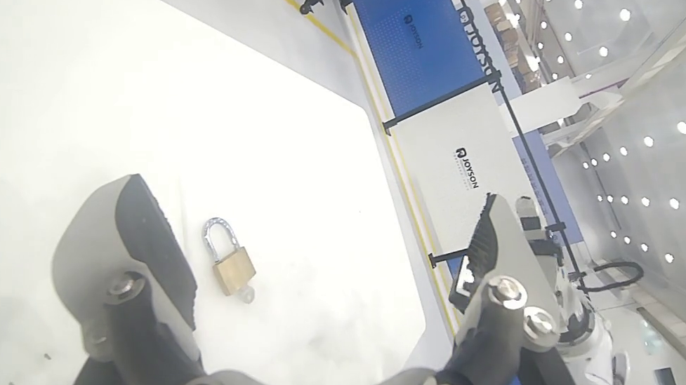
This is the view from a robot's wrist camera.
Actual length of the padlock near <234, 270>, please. 3.9 inches
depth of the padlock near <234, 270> 13.8 inches
